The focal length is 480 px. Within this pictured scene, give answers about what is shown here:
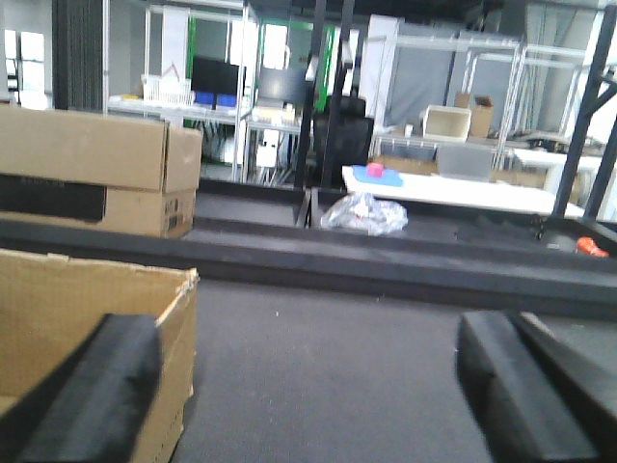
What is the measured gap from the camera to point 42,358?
0.522 meters

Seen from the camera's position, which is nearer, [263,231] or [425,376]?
[425,376]

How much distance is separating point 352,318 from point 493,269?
46.7 centimetres

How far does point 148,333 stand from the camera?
0.097 meters

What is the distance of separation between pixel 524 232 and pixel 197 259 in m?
1.346

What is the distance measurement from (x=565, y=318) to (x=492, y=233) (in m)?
0.815

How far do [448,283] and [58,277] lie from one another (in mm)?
678

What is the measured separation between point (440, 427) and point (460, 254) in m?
0.650

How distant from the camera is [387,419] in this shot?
1.956ft

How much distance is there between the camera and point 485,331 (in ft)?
0.315

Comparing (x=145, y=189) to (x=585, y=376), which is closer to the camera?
(x=585, y=376)

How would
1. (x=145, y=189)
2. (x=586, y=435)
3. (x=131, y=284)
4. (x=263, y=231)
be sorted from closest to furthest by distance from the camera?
(x=586, y=435), (x=131, y=284), (x=145, y=189), (x=263, y=231)

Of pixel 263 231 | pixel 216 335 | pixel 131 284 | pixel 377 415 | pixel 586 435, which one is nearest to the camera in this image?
pixel 586 435

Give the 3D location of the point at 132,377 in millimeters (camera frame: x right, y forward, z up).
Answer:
(-32, 87, -29)

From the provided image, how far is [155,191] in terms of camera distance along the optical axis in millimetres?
915

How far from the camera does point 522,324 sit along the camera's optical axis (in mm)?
101

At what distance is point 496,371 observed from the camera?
0.087m

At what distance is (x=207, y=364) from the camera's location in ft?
2.176

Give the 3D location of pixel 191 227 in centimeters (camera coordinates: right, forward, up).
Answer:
(-27.7, 113.7, -2.7)

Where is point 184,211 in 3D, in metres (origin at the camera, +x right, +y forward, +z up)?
(-0.275, 1.066, 0.009)

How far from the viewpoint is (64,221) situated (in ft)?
3.032

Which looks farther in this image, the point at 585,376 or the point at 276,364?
the point at 276,364

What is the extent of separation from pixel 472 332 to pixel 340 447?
507 millimetres
